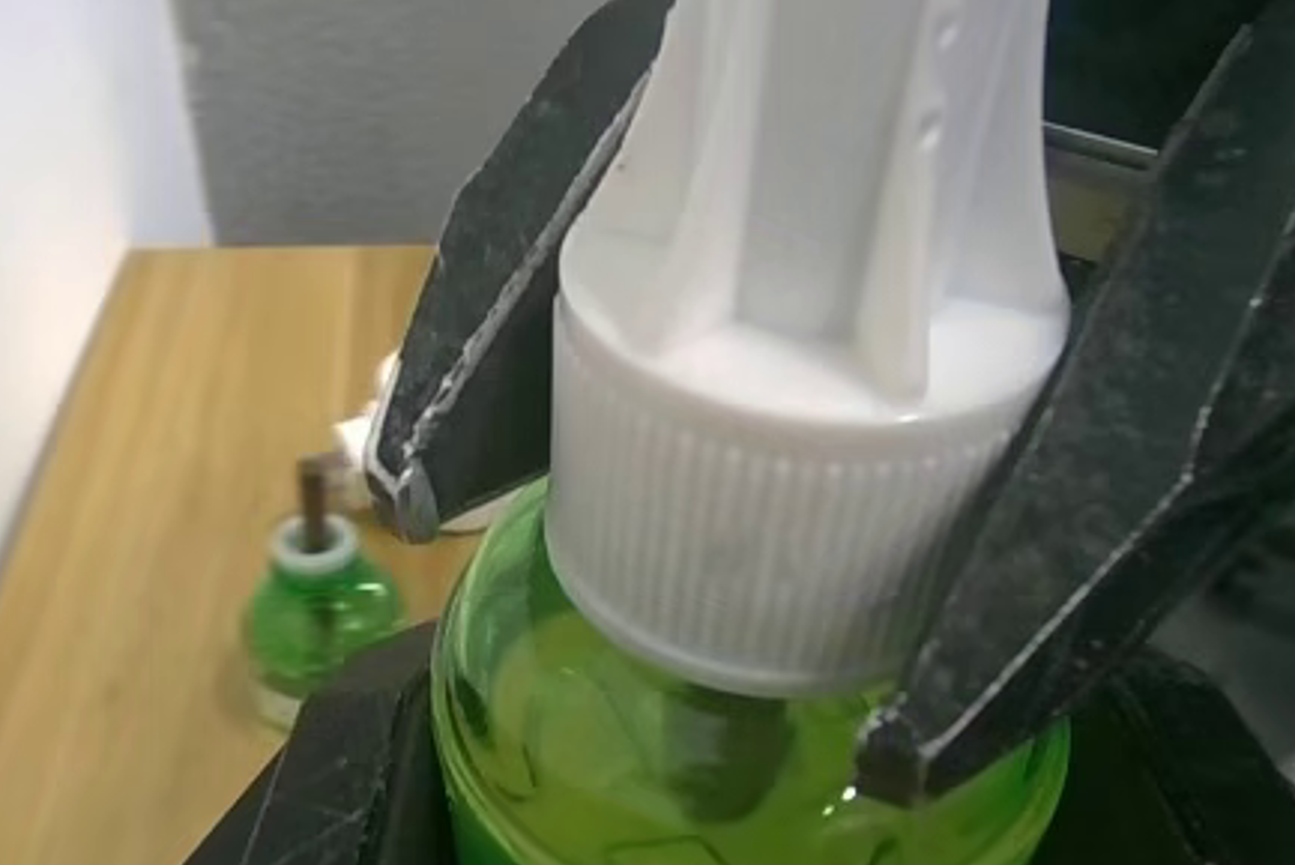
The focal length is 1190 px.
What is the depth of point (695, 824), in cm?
6.4
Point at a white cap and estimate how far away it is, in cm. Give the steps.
Position in the image: (814, 315)
Edge pixels: (563, 251), (1057, 268)
Size in pixels = √((1057 − 563)² + (268 − 251)²) = 494 px
Real size ≈ 2.4 cm
Distance from the camera = focal length × real size ÷ size in pixels = 1190 × 2.4 ÷ 494 = 5.8 cm
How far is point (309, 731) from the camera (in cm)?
7.2
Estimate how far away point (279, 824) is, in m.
0.066
